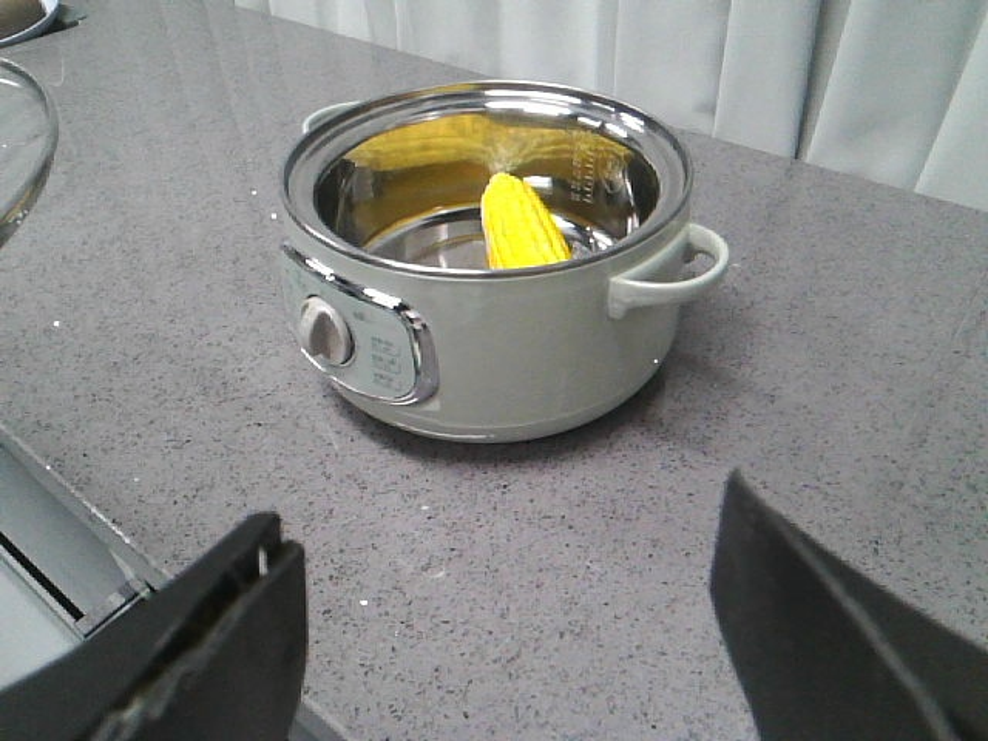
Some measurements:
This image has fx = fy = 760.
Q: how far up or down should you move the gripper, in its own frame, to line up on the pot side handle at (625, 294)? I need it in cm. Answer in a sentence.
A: The up/down offset of the pot side handle at (625, 294) from the tool axis, in the gripper's frame, is 3.4 cm down.
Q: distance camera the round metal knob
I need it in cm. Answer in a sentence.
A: The round metal knob sits 40.4 cm from the camera.
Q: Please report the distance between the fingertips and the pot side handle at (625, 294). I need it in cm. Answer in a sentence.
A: The distance from the fingertips to the pot side handle at (625, 294) is 27.3 cm.
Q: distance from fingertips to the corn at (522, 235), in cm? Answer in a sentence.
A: The distance from the fingertips to the corn at (522, 235) is 35.4 cm.
